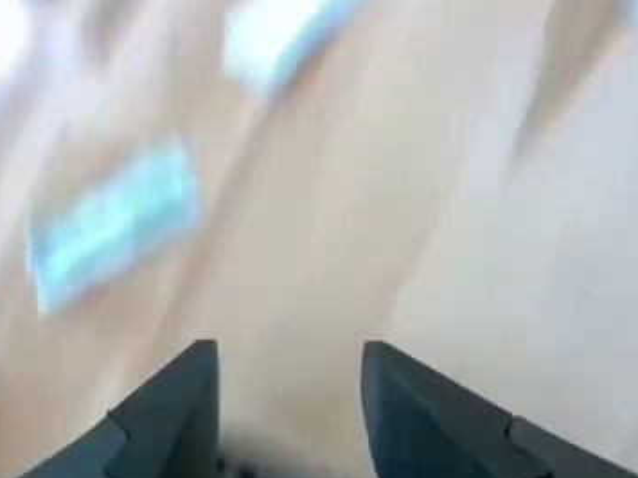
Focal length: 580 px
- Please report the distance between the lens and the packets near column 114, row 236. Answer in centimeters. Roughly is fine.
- ~27 cm.
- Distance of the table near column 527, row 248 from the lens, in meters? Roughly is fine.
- ~0.21 m.
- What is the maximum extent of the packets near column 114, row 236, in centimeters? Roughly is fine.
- ~9 cm.
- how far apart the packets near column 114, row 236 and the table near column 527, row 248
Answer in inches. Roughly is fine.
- ~7 in.
